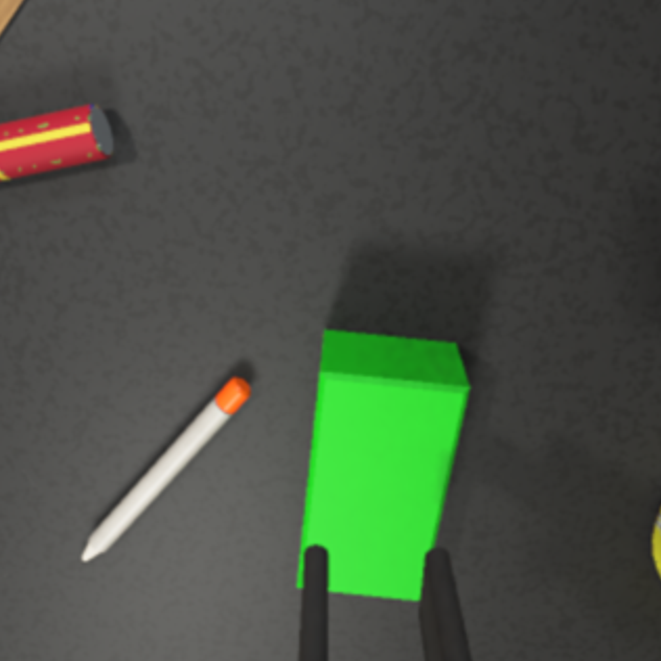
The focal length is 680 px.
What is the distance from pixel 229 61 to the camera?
0.18m

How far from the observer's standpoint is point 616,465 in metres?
0.23

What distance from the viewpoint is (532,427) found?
0.23m

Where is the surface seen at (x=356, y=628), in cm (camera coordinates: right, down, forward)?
(1.0, 12.0, 27.0)

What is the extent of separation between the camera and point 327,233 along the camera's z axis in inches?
7.93

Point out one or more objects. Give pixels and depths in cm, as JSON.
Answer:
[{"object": "pen", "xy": [168, 465], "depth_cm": 22.9}, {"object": "battery", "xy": [17, 149], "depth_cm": 17.9}, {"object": "block", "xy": [381, 459], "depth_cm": 19.8}]

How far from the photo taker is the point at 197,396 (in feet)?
0.74

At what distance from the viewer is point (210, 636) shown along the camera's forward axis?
27.4 cm

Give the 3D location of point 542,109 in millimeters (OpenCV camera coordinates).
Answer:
(57, -59, 186)

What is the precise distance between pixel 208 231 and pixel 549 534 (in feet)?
0.53

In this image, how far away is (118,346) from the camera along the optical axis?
0.718 feet

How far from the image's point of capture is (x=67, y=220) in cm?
20.2
